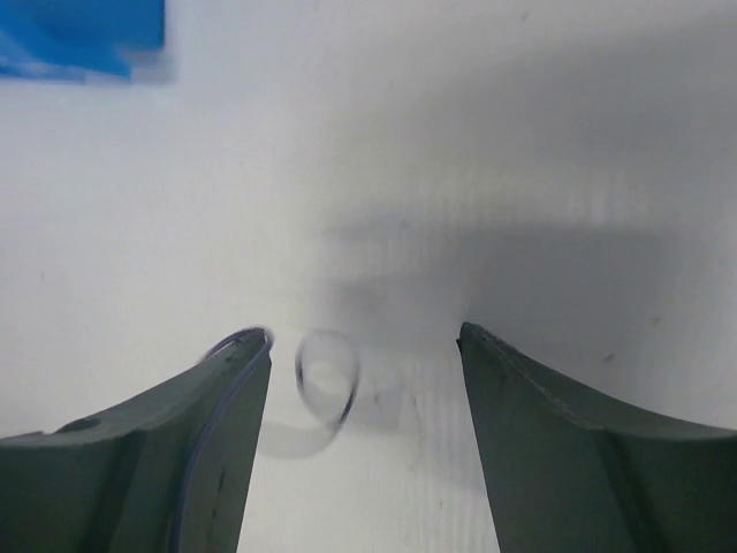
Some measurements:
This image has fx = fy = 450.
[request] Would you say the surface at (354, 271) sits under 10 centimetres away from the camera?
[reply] No.
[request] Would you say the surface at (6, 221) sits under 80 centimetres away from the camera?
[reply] Yes.
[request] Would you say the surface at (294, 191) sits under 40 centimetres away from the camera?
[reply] Yes.
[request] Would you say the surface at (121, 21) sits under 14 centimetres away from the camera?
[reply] No.
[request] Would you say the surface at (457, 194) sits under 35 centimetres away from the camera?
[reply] Yes.
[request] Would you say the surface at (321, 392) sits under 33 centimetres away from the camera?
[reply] Yes.
